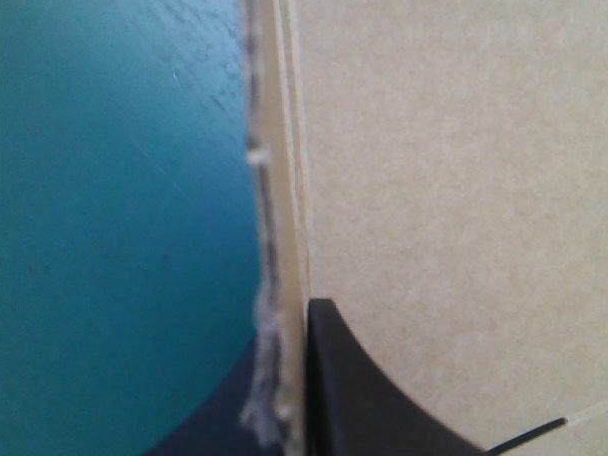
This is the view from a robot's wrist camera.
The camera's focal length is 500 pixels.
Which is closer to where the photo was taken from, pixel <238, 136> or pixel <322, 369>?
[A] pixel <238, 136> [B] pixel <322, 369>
B
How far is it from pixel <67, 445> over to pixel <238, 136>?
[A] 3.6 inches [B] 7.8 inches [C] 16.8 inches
B
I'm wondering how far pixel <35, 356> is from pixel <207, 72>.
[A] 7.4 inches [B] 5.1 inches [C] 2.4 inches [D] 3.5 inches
A
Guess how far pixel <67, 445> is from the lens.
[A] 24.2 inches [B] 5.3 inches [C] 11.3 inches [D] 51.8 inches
C
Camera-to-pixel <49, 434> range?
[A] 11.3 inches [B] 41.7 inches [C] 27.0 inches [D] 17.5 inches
A
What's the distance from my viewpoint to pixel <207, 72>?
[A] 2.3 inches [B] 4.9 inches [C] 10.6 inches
C
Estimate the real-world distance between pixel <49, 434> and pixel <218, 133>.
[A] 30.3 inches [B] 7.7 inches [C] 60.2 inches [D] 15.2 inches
B
